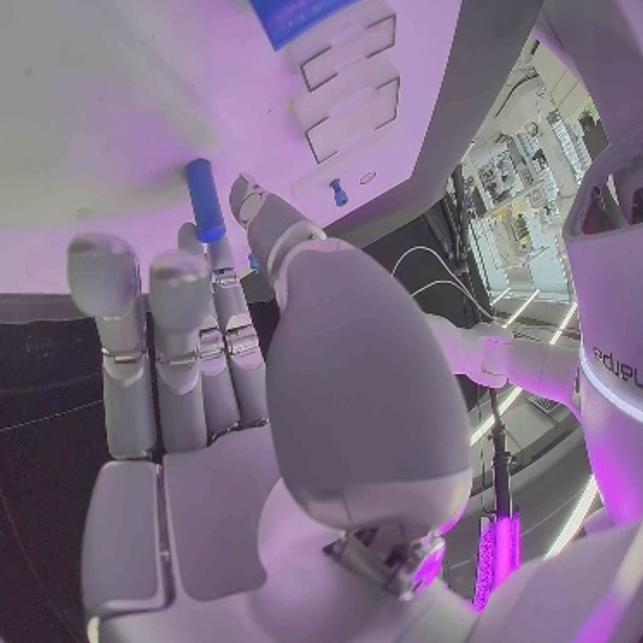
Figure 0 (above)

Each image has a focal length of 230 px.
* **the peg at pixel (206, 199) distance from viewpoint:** 10.9 cm
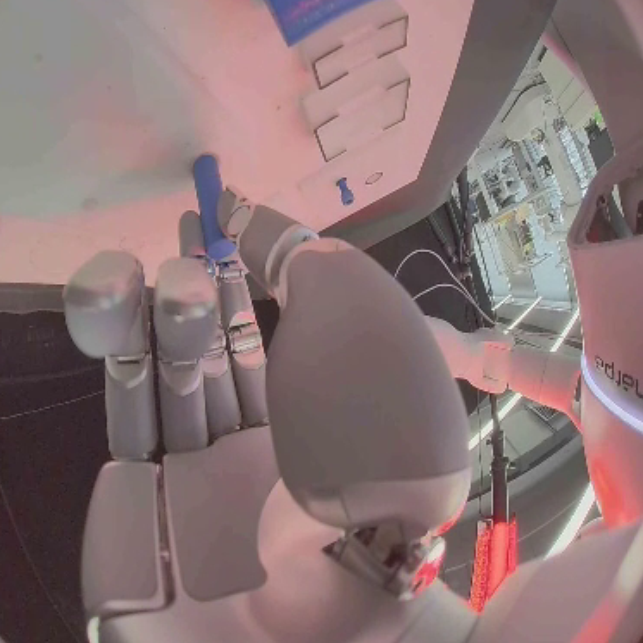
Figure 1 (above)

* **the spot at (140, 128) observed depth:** 7.5 cm
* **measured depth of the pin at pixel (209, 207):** 11.0 cm
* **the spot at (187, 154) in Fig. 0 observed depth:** 10.7 cm
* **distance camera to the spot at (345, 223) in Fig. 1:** 38.5 cm
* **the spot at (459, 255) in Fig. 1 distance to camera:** 70.0 cm
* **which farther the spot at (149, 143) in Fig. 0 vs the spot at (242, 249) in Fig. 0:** The spot at (242, 249) in Fig. 0
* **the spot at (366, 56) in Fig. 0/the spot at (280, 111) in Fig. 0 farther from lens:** The spot at (280, 111) in Fig. 0
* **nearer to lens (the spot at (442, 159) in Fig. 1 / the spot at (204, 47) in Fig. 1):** The spot at (204, 47) in Fig. 1
